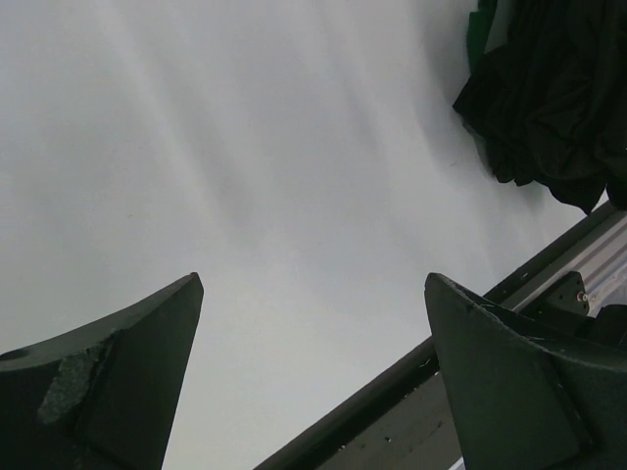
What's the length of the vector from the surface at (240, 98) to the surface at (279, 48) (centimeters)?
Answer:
About 6.0 cm.
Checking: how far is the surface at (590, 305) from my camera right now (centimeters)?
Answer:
About 54.7 cm.
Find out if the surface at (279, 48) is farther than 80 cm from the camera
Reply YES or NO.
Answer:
NO.
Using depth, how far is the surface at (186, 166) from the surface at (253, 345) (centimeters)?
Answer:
About 16.6 cm.
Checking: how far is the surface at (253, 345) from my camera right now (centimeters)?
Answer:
About 34.5 cm.
